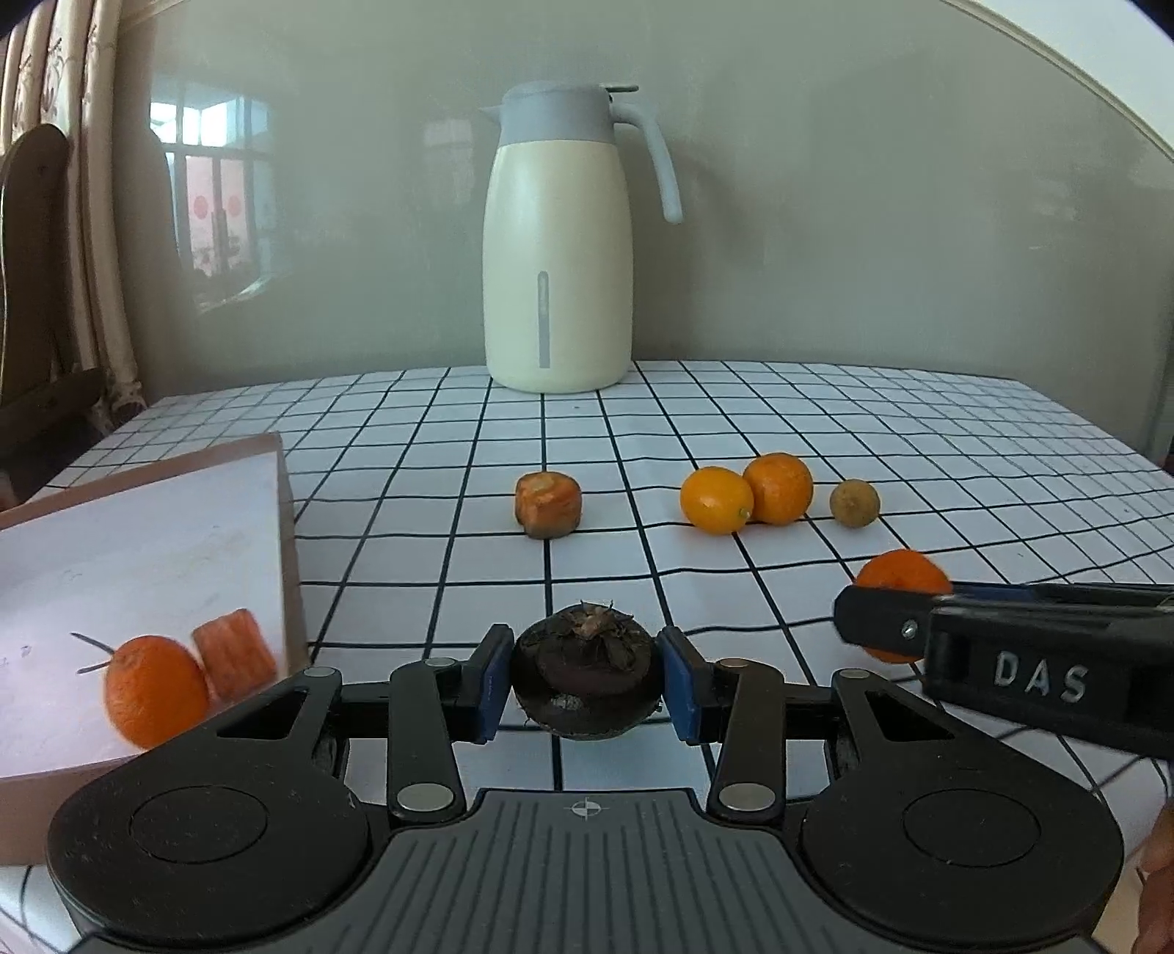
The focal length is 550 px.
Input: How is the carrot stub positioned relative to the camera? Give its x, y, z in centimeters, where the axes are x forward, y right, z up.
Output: (26.4, -1.8, 0.1)
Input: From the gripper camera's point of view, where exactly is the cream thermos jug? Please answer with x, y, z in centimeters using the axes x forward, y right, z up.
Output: (40.1, -2.3, 21.0)
